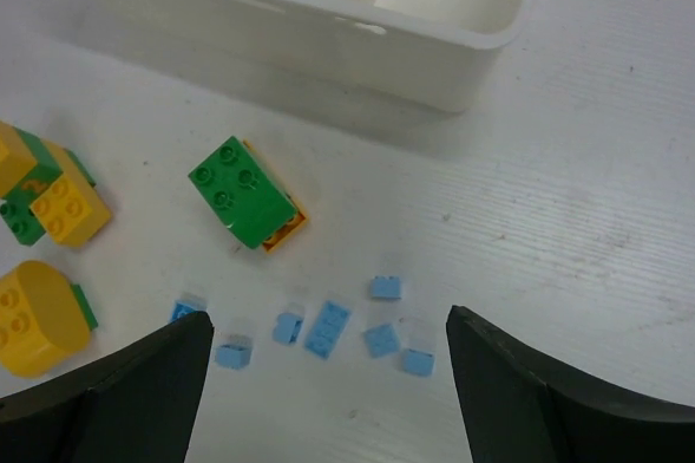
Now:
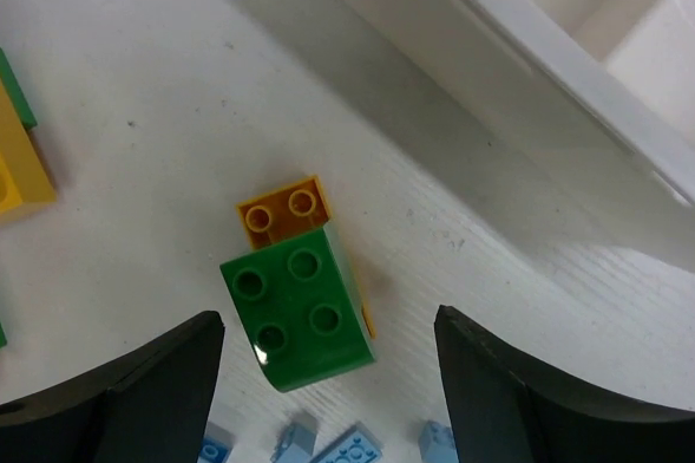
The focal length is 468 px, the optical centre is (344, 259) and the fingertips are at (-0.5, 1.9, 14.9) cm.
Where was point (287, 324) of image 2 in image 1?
[228, 188]
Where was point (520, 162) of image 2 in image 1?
[364, 93]
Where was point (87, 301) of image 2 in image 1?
[141, 278]
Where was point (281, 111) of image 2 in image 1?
[223, 123]
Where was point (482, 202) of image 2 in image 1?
[354, 125]
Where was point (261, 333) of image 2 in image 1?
[215, 197]
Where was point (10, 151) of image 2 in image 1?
[82, 189]
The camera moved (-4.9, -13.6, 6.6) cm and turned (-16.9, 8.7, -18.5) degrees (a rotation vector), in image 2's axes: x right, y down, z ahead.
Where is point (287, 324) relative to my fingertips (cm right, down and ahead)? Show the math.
Same point in image 1: (228, 188)
Lens distortion: small
Without the rotation = (228, 188) rotated by (16.9, -8.7, 18.5) degrees = (191, -23)
Parallax in y = -23 − 324 = -347 px
Pixels from centre = -23 − 259 = -282 px
Depth = (focal length × move down − pixels from centre × move ahead) / parallax = (468 × (-13.6) − (-282) × 6.6) / (-347) = (-6364.8 − (-1861.2)) / (-347) = -4503.6 / (-347) = 13.0 cm
Right of the camera = (x − centre x) × depth / focal length = (287 − 344) × 13.0 / 468 = -1.6 cm
Down from the camera = (y − centre y) × depth / focal length = (324 − 259) × 13.0 / 468 = 1.8 cm
From the fingertips = (right, down, depth) − fingertips = (-1.6, 1.8, 13.0) − (-0.5, 1.9, 14.9) = (-1.1, -0.1, -1.9) cm
If I closed now, would that point be between the fingertips? maybe
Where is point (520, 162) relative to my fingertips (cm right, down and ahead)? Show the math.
Same point in image 1: (364, 93)
Lens distortion: small
Without the rotation = (364, 93) rotated by (16.9, -8.7, 18.5) degrees = (376, -76)
Parallax in y = -76 − 162 = -238 px
Pixels from centre = -76 − 259 = -335 px
Depth = (focal length × move down − pixels from centre × move ahead) / parallax = (468 × (-13.6) − (-335) × 6.6) / (-238) = (-6364.8 − (-2211)) / (-238) = -4153.8 / (-238) = 17.5 cm
Right of the camera = (x − centre x) × depth / focal length = (520 − 344) × 17.5 / 468 = 6.6 cm
Down from the camera = (y − centre y) × depth / focal length = (162 − 259) × 17.5 / 468 = -3.6 cm
From the fingertips = (right, down, depth) − fingertips = (6.6, -3.6, 17.5) − (-0.5, 1.9, 14.9) = (7.1, -5.5, 2.6) cm
If I closed now, would that point be between the fingertips? no
